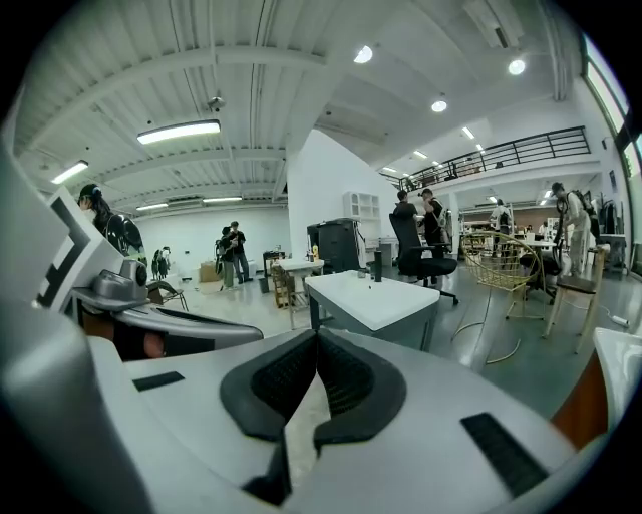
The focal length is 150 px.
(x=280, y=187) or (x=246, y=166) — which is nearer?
(x=246, y=166)

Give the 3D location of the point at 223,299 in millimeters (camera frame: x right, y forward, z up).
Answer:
(-1990, 2801, -946)

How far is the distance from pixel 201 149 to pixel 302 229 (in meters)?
2.47

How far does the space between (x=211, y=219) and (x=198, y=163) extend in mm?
2408

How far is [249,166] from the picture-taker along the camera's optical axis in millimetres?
3082

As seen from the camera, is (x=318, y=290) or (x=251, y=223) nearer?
(x=318, y=290)

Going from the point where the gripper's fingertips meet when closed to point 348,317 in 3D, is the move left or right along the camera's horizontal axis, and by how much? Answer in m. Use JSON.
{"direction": "right", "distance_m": 0.121}

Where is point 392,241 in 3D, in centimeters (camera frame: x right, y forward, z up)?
(181.5, 349.0, 31.8)

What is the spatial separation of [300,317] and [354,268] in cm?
107.2

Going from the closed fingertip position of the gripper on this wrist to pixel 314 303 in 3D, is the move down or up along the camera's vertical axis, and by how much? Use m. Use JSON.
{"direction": "down", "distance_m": 0.302}

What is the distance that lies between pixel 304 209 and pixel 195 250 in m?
4.38

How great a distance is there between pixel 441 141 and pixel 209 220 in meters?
8.88

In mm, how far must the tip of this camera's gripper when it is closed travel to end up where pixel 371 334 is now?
415

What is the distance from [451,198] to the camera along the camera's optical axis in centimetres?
413.3

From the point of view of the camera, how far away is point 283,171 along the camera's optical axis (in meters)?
3.12

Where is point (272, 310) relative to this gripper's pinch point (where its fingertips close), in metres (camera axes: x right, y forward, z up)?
(-0.734, 2.193, -0.851)

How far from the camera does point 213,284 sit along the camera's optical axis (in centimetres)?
392.3

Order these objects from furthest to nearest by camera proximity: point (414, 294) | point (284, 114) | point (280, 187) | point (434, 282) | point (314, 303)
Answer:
point (280, 187) → point (284, 114) → point (434, 282) → point (314, 303) → point (414, 294)

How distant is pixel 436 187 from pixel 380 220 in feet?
10.40

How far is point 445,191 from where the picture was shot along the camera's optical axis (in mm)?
4263

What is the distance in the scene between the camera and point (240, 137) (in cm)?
202.1

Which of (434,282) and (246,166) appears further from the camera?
(246,166)

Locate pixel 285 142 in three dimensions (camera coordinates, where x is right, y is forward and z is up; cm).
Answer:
(-61.1, 239.6, 207.4)

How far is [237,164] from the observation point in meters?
2.89

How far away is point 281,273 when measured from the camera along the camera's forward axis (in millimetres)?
2545

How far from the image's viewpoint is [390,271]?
10.088 ft

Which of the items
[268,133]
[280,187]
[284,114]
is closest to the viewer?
[284,114]
